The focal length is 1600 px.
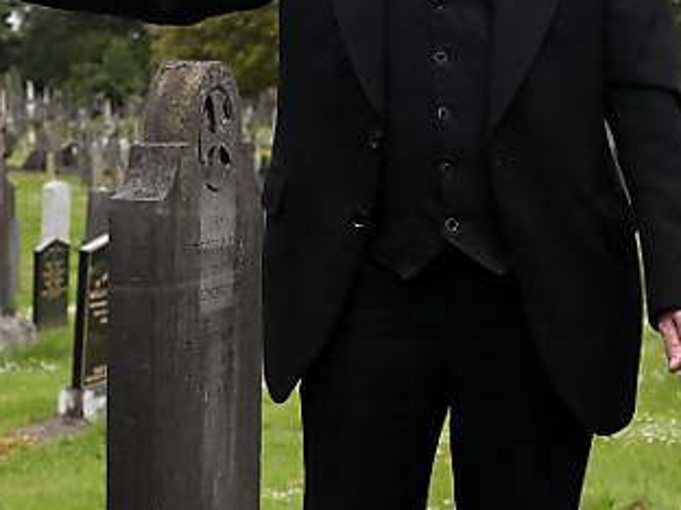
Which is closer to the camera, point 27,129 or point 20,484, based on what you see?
point 20,484

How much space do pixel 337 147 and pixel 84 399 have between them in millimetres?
7665

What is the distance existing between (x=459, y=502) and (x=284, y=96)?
0.86 m

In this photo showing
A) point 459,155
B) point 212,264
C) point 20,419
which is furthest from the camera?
point 20,419

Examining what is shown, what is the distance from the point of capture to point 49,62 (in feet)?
224

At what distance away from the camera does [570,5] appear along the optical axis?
2.92 m

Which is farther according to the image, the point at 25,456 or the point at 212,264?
the point at 25,456

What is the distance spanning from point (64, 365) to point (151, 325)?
8.45 metres

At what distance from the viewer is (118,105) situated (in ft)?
189

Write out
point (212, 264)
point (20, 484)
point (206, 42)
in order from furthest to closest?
point (206, 42) > point (20, 484) > point (212, 264)

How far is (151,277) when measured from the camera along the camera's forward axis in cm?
439

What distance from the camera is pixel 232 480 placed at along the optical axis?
4675mm

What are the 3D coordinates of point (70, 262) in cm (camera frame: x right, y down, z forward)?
(-235, 7, 1448)

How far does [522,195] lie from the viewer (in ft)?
9.36

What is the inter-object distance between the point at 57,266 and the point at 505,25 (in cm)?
1144

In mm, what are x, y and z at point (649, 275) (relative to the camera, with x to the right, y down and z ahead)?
(568, 38, 2912)

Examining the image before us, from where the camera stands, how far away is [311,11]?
3.00 m

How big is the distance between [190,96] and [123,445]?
1066mm

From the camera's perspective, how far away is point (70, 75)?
64.7 meters

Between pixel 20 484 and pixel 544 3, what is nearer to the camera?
pixel 544 3

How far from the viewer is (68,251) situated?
1396 centimetres

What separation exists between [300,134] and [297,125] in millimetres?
18

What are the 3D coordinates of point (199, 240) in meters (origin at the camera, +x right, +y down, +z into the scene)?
(-0.39, -0.04, 4.57)
